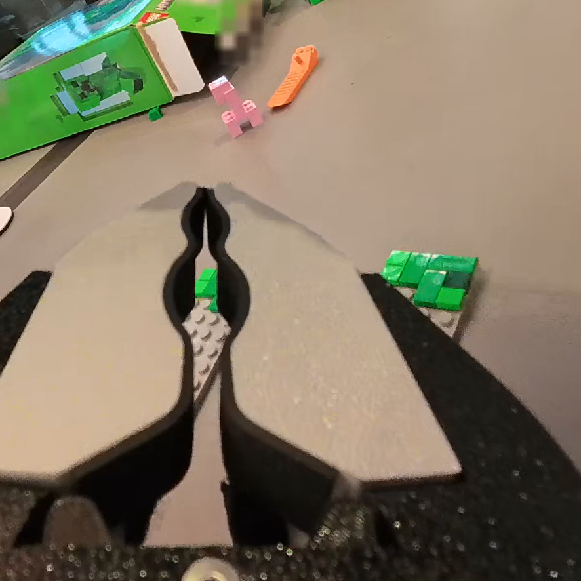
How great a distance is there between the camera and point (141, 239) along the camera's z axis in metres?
0.10

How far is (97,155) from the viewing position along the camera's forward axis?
435 millimetres

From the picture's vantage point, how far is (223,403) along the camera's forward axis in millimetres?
75

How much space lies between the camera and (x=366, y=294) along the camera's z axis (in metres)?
0.10

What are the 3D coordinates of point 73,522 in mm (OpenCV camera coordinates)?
(-24, 25, 58)

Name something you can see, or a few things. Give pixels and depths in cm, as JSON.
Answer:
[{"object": "grey plate", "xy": [206, 336], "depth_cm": 22.9}]

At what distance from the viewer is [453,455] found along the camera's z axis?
0.07 metres

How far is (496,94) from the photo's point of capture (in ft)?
0.93

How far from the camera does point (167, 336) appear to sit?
0.08 meters

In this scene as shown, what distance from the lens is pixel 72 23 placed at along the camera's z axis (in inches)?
20.24

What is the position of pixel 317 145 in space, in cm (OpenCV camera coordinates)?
(1.4, -8.8, 31.2)
